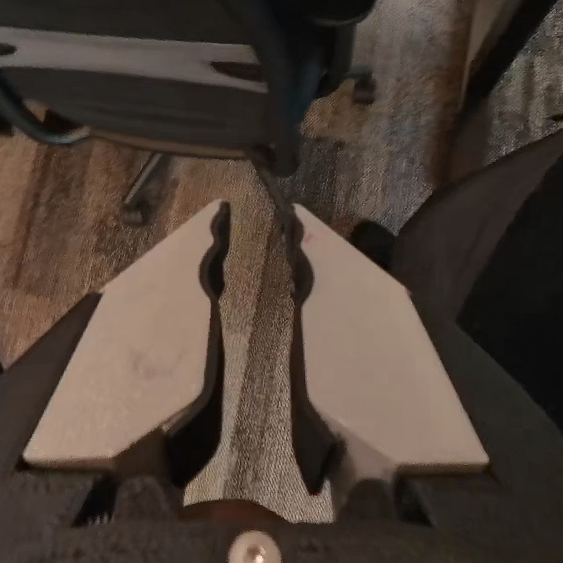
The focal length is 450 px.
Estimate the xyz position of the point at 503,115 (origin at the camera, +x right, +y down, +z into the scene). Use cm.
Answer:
(51.5, -39.2, 104.4)

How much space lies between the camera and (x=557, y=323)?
0.184m

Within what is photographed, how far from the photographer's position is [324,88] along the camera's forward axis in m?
0.684

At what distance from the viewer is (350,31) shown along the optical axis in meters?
0.576

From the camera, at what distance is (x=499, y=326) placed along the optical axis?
8.29 inches

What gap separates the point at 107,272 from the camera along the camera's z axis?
3.615 feet

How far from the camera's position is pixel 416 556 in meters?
0.054

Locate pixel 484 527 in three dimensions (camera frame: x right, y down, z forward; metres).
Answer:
(0.025, 0.031, 0.060)

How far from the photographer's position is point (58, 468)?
64 millimetres

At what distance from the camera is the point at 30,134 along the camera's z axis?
0.708 meters

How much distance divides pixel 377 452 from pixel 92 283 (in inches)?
45.15

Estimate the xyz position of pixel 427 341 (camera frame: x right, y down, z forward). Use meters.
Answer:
(0.027, 0.011, 0.086)

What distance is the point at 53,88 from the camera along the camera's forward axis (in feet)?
2.058
